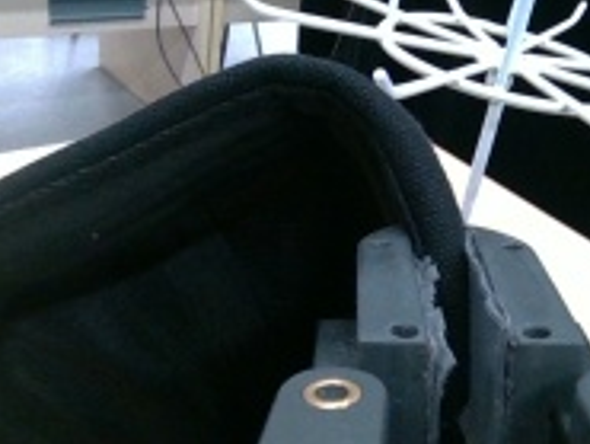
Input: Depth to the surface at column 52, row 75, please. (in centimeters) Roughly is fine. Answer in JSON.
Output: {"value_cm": 200}
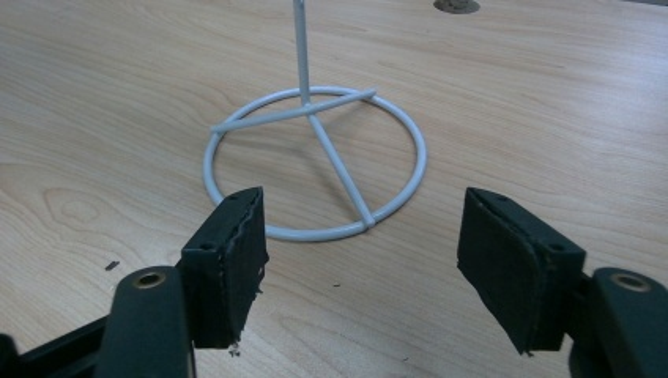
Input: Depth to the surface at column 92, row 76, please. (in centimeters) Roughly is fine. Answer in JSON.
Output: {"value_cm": 29}
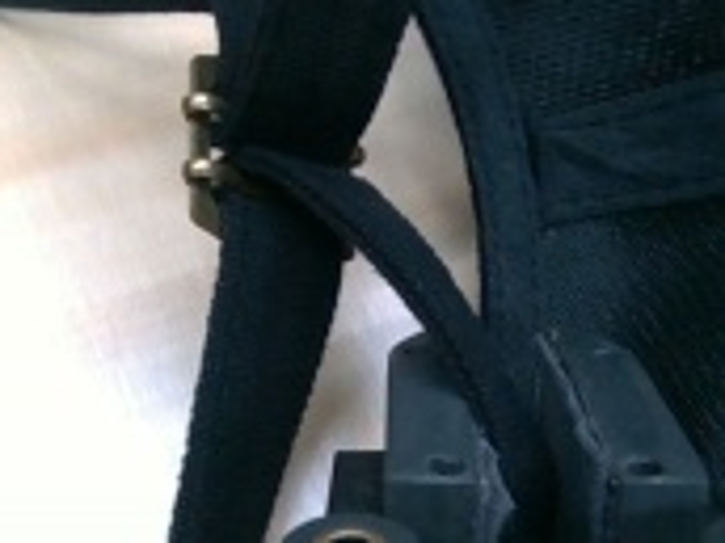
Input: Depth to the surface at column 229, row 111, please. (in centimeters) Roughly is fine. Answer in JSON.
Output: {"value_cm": 9}
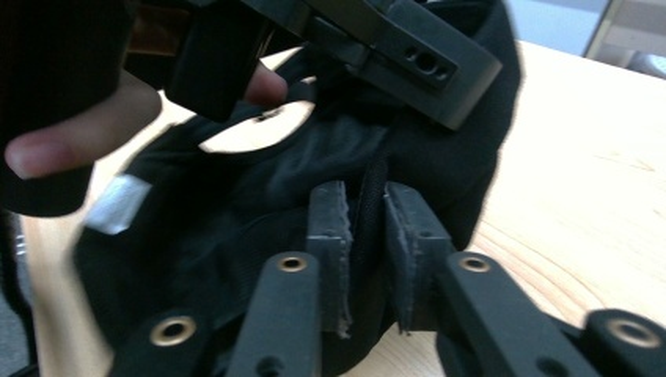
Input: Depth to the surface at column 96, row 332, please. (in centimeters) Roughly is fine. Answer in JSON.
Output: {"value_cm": 18}
